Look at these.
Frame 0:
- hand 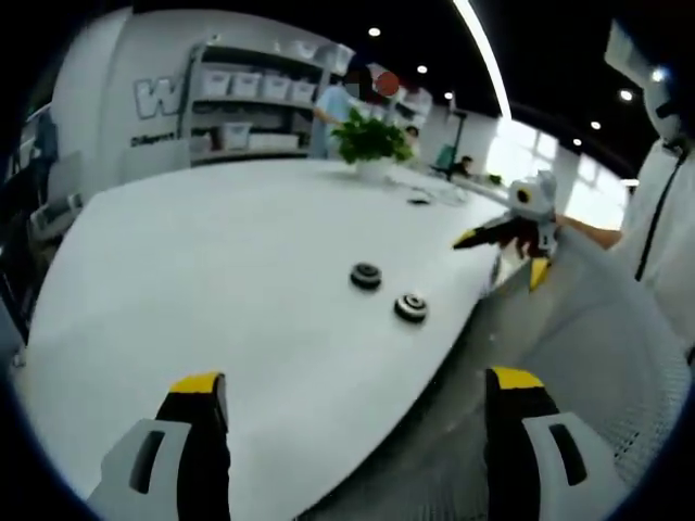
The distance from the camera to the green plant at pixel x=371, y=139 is 82.1 cm.
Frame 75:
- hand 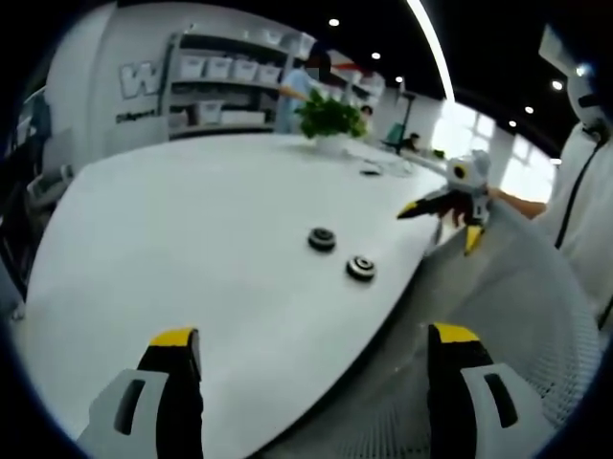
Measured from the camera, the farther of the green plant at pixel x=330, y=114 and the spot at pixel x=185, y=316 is the green plant at pixel x=330, y=114.
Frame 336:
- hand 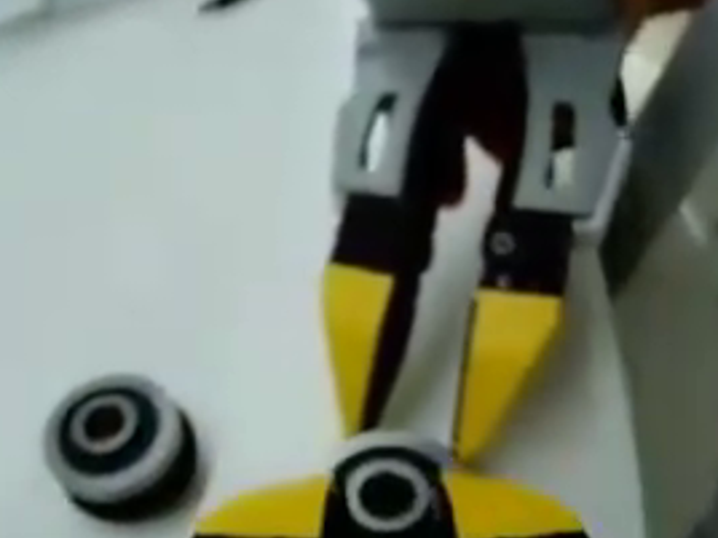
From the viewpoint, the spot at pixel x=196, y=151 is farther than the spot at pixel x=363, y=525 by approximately 18.4 cm.
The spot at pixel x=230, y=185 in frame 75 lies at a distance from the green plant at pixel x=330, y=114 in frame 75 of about 61.2 cm.
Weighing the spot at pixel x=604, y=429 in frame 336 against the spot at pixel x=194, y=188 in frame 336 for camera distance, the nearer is the spot at pixel x=604, y=429 in frame 336.
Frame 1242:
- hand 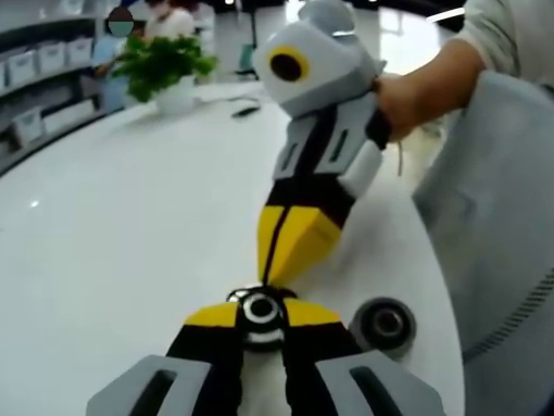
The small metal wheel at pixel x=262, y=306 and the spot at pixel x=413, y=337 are 9.1 cm apart.
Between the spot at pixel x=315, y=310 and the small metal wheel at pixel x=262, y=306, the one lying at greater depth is the small metal wheel at pixel x=262, y=306.
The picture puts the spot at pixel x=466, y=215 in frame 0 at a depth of 83.2 cm.
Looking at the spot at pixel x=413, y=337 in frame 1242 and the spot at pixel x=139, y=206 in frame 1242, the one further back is the spot at pixel x=139, y=206 in frame 1242.
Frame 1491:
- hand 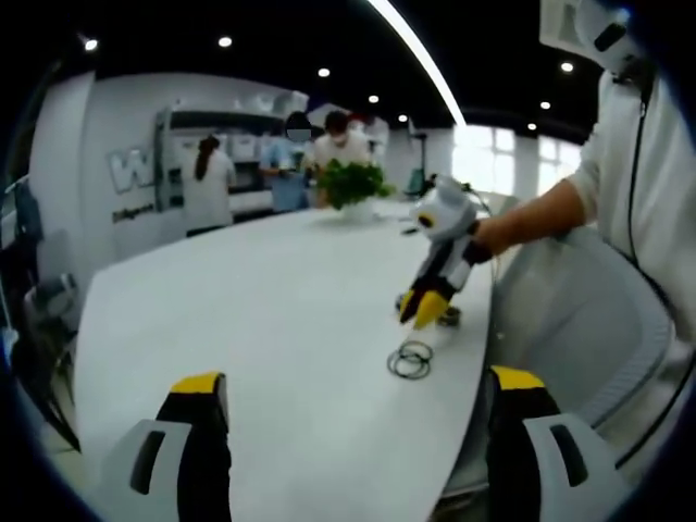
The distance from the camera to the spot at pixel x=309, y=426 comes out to 17.9 cm.
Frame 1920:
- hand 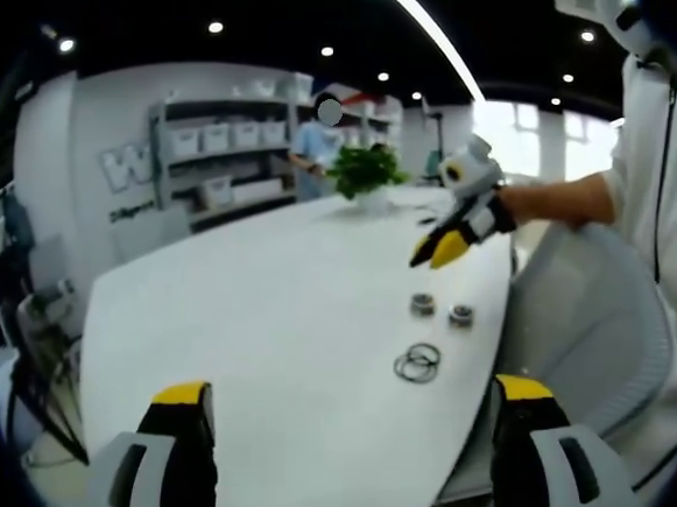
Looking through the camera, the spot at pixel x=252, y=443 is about 18.0 cm away.
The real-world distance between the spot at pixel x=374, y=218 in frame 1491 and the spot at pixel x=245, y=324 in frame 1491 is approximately 99.3 cm.
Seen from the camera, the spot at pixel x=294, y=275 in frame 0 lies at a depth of 30.5 cm.
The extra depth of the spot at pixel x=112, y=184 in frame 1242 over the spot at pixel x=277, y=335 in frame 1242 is 17.5 cm.
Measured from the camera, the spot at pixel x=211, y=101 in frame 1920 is 178.9 cm away.
